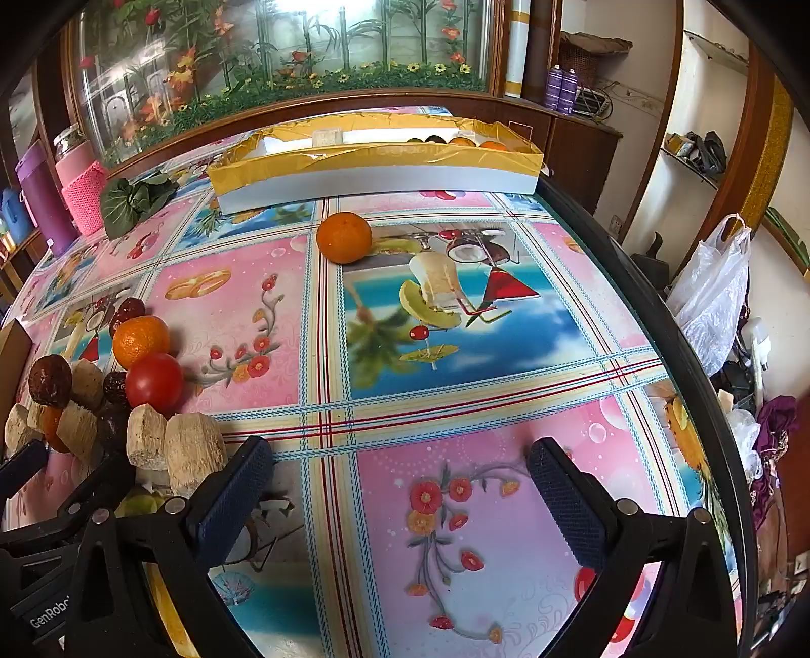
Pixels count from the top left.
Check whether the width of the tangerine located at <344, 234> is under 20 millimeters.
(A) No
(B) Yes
(A)
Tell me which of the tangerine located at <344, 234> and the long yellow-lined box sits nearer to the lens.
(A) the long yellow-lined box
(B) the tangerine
(B)
